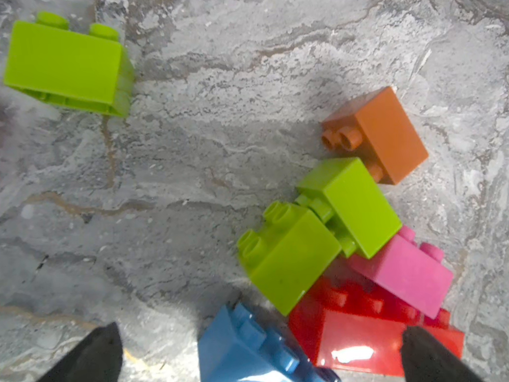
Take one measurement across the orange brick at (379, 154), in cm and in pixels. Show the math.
Physical size: about 3.3 cm
Edge pixels: (353, 107), (396, 184)
Size in the image = sqrt((396 - 353)^2 + (184 - 107)^2) = 88 px
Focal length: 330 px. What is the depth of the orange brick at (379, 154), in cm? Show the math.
Distance from the camera = focal length * physical size / size in the image = 330 * 3.3 / 88 = 12.4 cm
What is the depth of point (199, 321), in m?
0.14
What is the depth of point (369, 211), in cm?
12.6
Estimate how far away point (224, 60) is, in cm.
14.7
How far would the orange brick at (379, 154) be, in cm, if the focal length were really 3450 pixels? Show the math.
Distance from the camera = focal length * physical size / size in the image = 3450 * 3.3 / 88 = 129.4 cm
